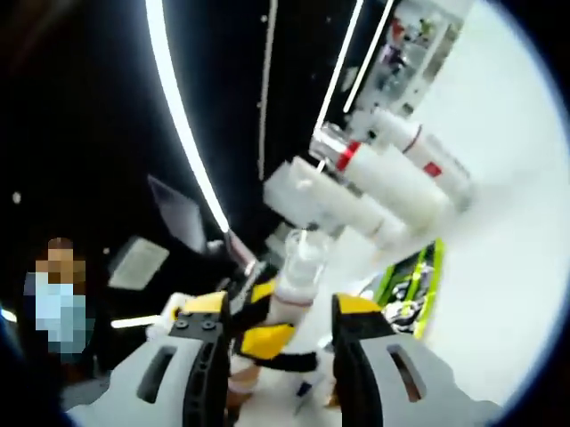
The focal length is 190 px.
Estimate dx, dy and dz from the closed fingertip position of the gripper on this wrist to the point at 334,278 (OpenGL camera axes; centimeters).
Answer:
(10.6, -9.2, -27.4)

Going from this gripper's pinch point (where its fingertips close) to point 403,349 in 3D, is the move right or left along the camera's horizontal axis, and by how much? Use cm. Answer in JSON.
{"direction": "right", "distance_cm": 3.2}

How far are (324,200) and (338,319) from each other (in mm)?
207

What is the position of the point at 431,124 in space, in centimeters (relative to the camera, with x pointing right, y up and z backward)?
(35.5, 21.4, -30.8)

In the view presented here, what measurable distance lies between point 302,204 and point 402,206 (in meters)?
4.488

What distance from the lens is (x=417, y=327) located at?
90 millimetres

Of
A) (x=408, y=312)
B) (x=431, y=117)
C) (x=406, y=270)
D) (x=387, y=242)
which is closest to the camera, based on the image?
(x=408, y=312)

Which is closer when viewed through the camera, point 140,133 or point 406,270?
point 406,270

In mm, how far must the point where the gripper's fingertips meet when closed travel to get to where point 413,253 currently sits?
139

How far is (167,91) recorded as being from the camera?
4.220 ft

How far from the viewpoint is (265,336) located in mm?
116

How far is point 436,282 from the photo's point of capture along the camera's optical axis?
0.102m

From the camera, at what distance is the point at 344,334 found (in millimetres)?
66

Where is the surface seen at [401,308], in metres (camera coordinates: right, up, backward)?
(0.101, -0.080, -0.123)

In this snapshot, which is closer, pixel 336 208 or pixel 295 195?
pixel 336 208

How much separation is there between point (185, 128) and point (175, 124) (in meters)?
0.152

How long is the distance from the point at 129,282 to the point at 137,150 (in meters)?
2.139

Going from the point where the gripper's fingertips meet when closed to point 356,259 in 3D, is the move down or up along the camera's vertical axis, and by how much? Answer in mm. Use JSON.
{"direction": "down", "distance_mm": 33}

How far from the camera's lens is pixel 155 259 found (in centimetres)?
260.3

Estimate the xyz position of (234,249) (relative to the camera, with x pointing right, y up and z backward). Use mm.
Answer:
(-259, -190, -989)

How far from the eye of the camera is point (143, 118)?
1487mm

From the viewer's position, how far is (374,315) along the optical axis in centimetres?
7.5

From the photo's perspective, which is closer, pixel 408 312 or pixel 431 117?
pixel 408 312

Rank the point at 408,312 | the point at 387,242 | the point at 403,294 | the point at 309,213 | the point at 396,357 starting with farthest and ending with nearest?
the point at 309,213
the point at 387,242
the point at 403,294
the point at 408,312
the point at 396,357

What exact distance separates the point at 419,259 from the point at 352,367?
14.3 centimetres

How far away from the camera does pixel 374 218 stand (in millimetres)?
244

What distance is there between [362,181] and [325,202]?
0.275ft
